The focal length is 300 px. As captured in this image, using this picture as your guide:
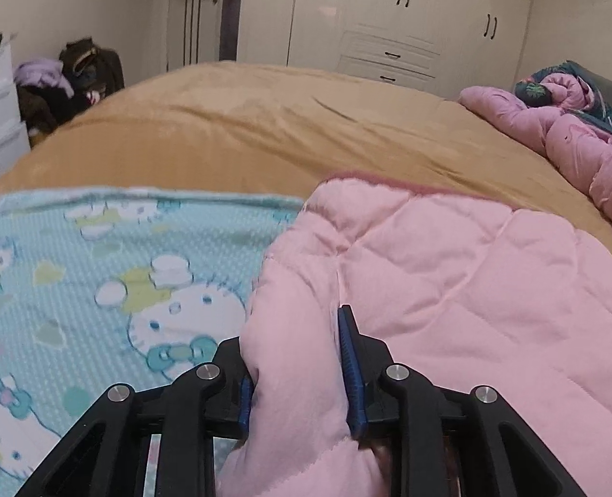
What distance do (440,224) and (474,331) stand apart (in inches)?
2.71

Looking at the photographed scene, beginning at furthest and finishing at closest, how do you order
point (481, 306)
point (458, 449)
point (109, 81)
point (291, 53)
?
point (291, 53) > point (109, 81) > point (481, 306) > point (458, 449)

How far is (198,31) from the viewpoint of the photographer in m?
1.974

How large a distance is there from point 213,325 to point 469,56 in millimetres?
2706

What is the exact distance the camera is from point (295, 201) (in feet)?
1.015

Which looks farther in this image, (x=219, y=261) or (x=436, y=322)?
(x=219, y=261)

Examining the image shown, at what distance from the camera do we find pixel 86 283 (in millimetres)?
198

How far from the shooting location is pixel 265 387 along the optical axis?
7.9 centimetres

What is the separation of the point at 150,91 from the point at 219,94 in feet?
0.696

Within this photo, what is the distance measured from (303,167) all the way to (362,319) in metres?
0.294

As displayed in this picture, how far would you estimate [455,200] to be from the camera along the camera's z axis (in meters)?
0.182

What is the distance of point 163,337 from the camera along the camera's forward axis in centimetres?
18.3

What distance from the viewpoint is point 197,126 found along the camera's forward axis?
473mm

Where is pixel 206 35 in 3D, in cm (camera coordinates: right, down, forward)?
(-85.5, -183.9, 198.0)

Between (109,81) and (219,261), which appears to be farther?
(109,81)

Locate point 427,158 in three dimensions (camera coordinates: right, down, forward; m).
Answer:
(0.225, -0.167, 0.502)

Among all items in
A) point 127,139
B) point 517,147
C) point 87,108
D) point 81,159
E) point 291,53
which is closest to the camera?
point 81,159

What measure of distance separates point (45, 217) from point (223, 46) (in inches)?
93.43

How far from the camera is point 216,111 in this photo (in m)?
0.546

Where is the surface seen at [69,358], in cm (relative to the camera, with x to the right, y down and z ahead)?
(-16.6, 7.8, 15.0)

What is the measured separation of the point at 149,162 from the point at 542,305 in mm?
435

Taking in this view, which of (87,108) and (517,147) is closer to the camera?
(517,147)

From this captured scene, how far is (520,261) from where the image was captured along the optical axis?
5.49 inches
